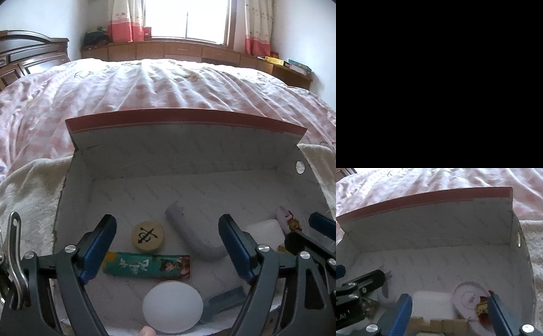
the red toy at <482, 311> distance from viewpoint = 14 cm
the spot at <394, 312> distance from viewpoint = 9 cm
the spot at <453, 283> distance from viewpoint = 19 cm
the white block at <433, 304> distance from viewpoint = 15 cm
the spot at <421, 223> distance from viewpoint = 21 cm
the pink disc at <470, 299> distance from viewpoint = 15 cm
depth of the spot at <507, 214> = 16 cm
